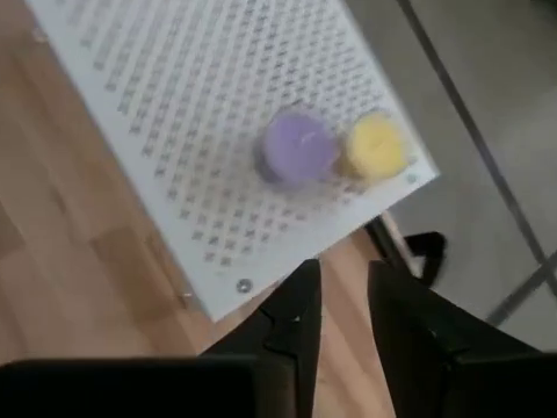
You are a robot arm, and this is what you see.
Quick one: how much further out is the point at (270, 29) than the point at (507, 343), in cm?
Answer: 24.7 cm
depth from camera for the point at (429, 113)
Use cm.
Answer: 180.9 cm
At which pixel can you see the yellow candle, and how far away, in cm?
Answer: (375, 146), 27.0 cm
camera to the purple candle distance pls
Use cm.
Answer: 25.4 cm
